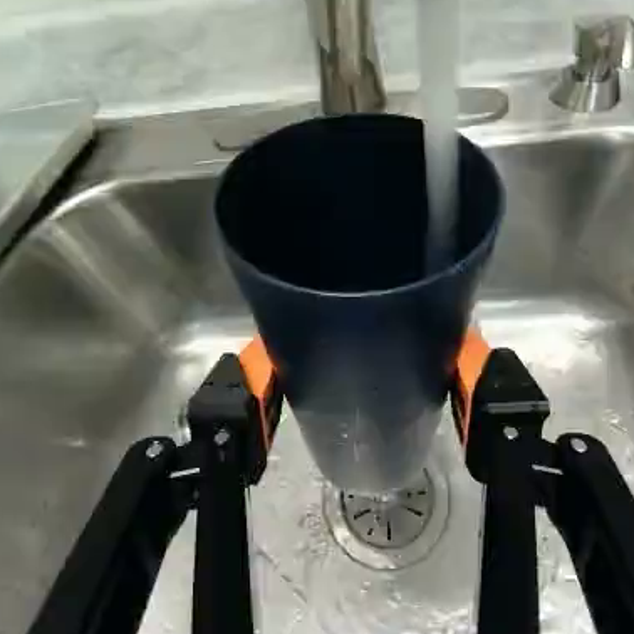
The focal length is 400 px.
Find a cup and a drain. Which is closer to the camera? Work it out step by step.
Cup: pixel (322, 208), depth ≈ 15.4 cm
Drain: pixel (386, 532), depth ≈ 32.5 cm
Comparison: 15.4 < 32.5
Closer to the camera: cup
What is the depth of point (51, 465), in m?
0.29
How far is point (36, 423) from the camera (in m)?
0.28
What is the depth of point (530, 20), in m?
0.34
